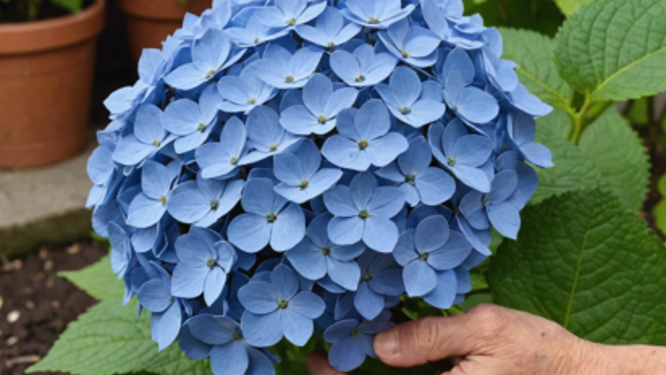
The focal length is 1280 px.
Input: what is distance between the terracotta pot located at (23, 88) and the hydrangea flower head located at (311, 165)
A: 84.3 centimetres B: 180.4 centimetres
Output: A
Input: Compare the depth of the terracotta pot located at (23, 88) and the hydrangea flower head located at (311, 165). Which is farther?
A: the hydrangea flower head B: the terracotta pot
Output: B
